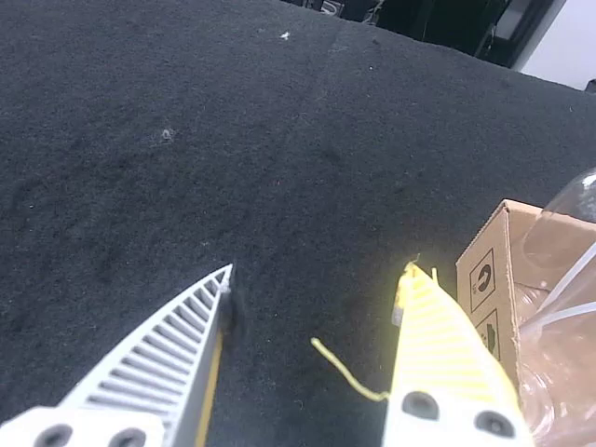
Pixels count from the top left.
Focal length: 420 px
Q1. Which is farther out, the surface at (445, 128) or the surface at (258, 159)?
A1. the surface at (445, 128)

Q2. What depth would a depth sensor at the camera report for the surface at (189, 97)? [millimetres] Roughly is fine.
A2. 303 mm

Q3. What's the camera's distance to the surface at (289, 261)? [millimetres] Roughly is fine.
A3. 223 mm

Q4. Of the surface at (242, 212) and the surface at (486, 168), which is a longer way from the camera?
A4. the surface at (486, 168)

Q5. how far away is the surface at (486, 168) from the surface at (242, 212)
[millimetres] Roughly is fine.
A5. 171 mm

